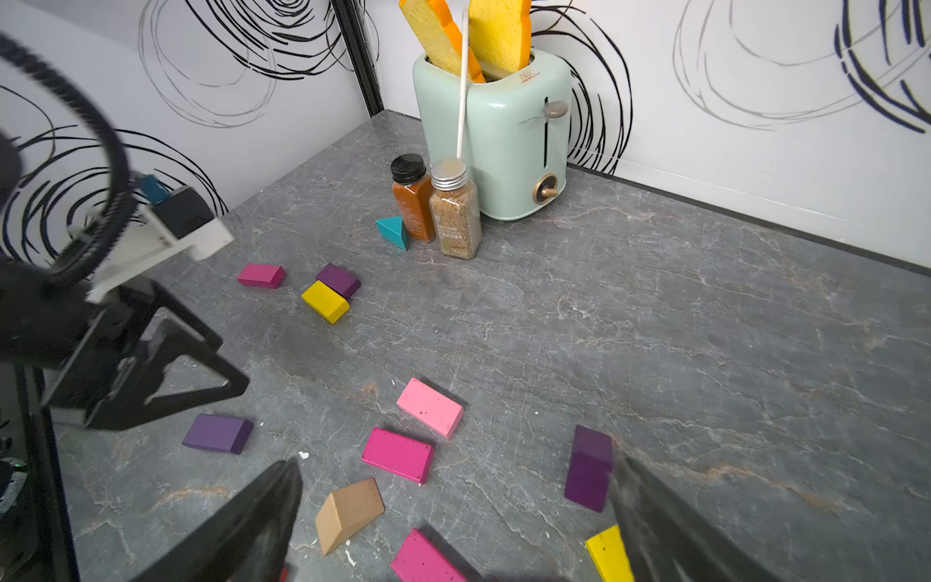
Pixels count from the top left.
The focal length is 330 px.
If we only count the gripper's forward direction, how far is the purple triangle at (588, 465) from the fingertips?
~0.109 m

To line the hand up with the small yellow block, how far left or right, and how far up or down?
0.106 m right, then 0.171 m down

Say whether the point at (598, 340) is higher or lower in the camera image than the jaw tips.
higher

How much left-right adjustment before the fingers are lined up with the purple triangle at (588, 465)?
0.103 m right

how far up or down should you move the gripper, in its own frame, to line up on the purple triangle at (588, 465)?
0.141 m down

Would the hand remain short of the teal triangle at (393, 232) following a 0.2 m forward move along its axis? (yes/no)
yes

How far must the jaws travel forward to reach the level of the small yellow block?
~0.067 m

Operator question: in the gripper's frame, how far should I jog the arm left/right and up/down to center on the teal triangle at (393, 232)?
0.090 m left, then 0.047 m down

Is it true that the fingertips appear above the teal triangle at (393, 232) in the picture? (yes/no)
no

